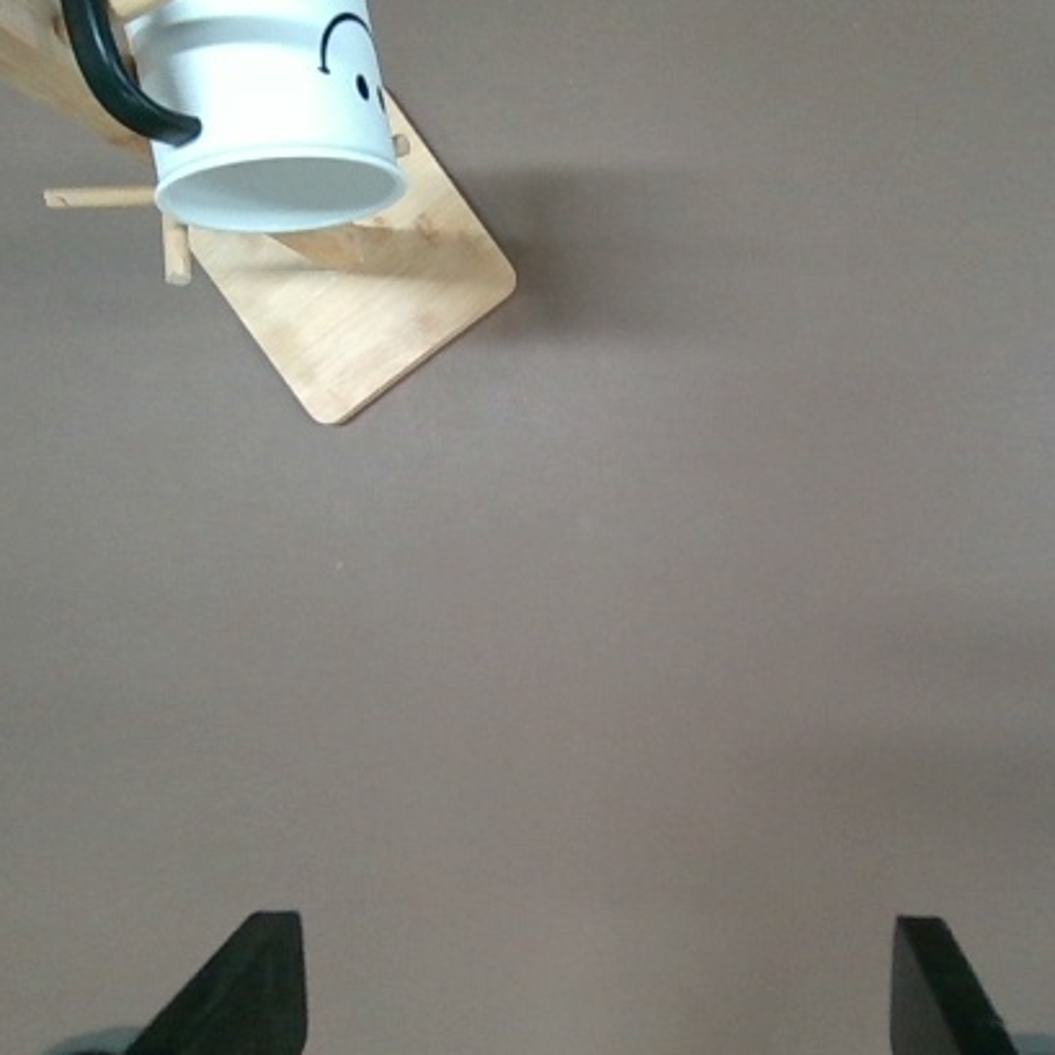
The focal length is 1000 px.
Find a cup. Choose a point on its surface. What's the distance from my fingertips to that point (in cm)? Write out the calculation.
Where the fingertips would meet: at (598, 969), depth ≈ 16.4 cm
Cup: at (254, 96), depth ≈ 35.0 cm
Forward = object depth - fingertip depth = 35.0 - 16.4 = 18.6 cm
Right of the fingertips ≈ -13.3 cm
Down from the fingertips ≈ -23.7 cm
Distance = √(forward² + right² + down²) = √(18.6² + (-13.3)² + (-23.7)²) = 32.9 cm
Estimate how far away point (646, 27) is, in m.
0.616
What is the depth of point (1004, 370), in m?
0.624
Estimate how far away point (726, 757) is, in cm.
65.7
